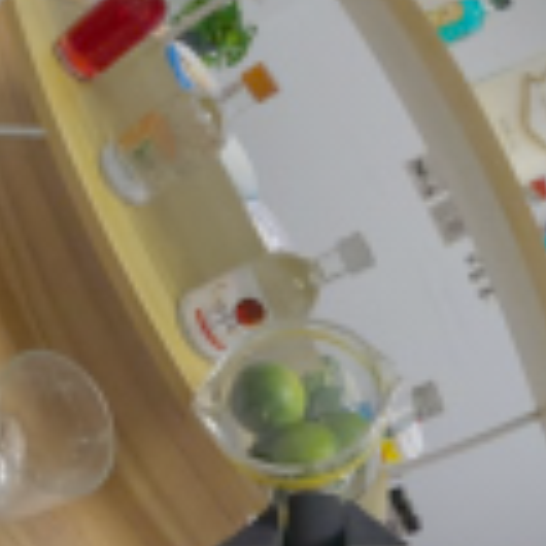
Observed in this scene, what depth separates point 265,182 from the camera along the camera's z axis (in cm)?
206.1

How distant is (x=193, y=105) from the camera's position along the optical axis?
202 millimetres

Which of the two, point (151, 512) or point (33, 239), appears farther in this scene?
point (33, 239)

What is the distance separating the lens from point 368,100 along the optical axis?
1.865 meters

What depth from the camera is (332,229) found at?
2024mm

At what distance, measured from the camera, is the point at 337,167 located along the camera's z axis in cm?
196.2

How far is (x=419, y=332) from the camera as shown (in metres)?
2.008

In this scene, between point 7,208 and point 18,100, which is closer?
point 7,208

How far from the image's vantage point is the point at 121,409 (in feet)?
1.202

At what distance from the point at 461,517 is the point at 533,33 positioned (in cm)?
258.7

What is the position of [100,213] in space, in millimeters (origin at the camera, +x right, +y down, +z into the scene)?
(-83, -29, 205)

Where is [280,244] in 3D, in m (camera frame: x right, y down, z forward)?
(0.011, -0.044, 0.687)

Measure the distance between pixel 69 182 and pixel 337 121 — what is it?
186.8 centimetres

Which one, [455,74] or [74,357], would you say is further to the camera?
[74,357]

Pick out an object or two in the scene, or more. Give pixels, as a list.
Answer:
- glass bowl [301, 409]

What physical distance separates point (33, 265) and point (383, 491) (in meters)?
0.371

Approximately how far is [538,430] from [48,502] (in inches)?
95.31

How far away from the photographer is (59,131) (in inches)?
7.94
